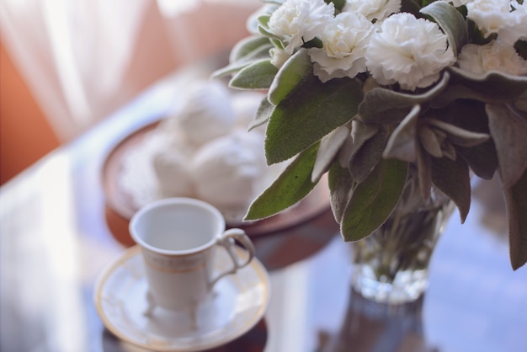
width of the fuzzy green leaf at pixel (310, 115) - 3 cm
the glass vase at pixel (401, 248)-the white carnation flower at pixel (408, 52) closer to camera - The white carnation flower
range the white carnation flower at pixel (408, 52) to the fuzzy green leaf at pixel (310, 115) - 7 cm
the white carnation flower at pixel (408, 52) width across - 5 cm
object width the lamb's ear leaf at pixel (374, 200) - 3 cm
